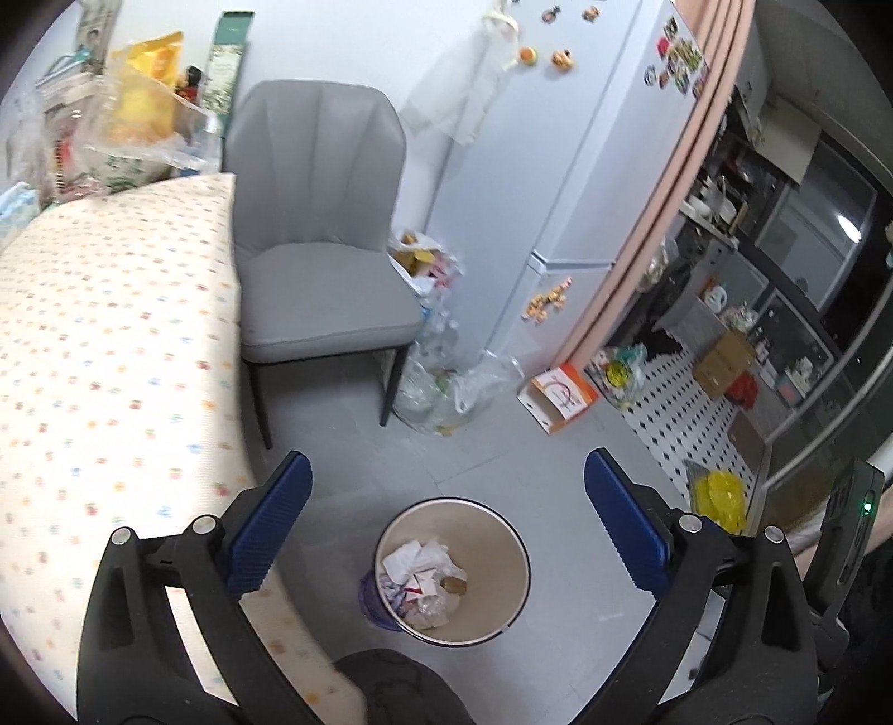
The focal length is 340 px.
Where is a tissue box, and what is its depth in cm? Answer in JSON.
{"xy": [556, 396], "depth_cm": 123.1}
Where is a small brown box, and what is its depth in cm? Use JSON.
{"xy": [733, 353], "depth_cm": 175.7}
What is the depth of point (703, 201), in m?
1.344
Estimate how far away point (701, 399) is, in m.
1.850
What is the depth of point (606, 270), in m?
1.099
